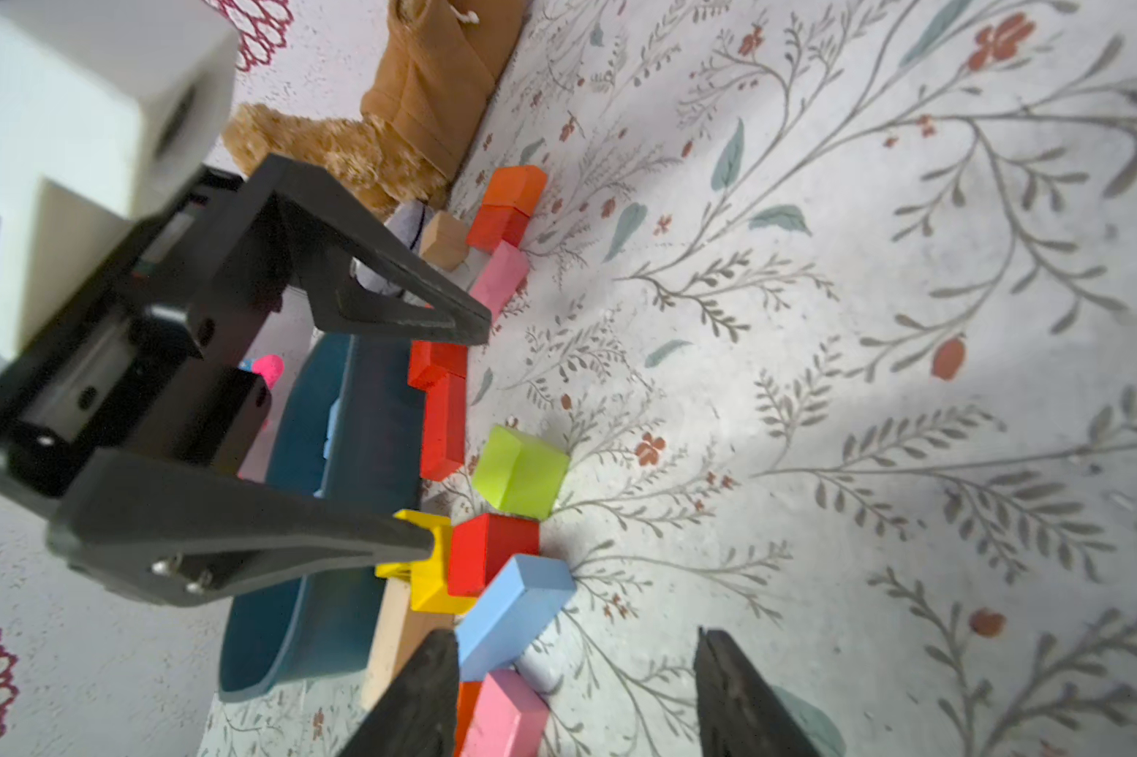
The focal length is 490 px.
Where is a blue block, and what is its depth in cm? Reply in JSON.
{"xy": [526, 595], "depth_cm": 19.2}
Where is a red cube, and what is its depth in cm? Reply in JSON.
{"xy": [492, 538], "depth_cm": 21.6}
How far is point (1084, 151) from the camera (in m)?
0.124
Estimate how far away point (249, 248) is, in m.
0.148
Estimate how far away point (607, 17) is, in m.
0.346
